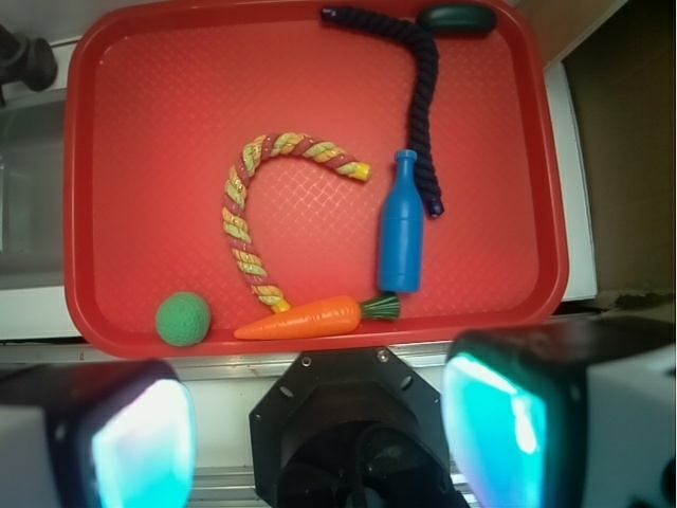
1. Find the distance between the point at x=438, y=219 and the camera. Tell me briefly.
Somewhere near 0.288 m.
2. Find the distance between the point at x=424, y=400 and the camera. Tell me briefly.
Somewhere near 0.260 m.
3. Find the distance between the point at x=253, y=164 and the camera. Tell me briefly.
Somewhere near 0.273 m.
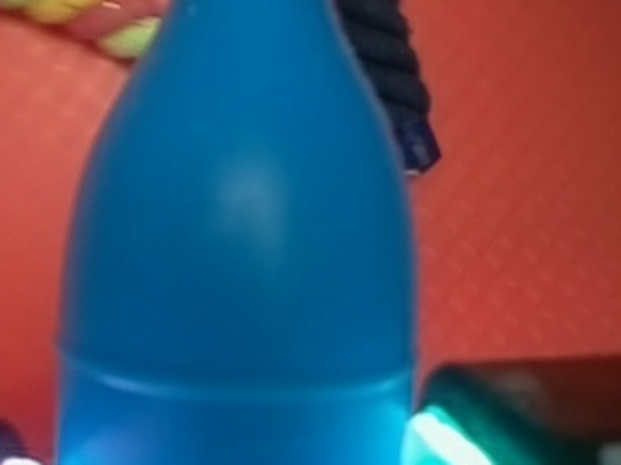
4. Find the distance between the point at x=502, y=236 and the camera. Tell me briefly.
Somewhere near 0.197 m.
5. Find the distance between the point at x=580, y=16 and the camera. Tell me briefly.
Somewhere near 0.198 m.
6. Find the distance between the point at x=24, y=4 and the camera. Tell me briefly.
Somewhere near 0.154 m.
